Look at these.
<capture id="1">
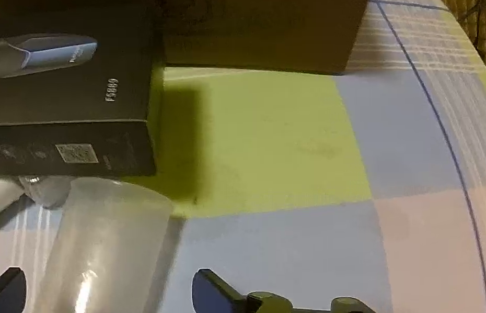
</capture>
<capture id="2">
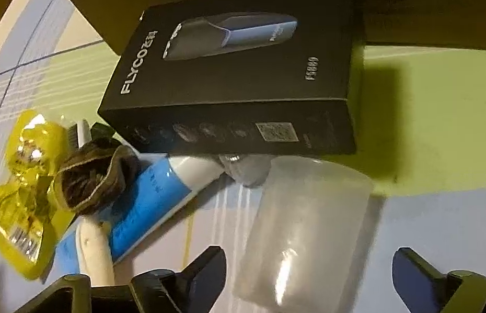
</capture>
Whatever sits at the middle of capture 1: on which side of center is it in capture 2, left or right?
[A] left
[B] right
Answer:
[B] right
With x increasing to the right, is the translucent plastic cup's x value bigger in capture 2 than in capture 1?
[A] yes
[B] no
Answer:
[A] yes
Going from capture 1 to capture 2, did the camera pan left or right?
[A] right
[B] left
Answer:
[B] left
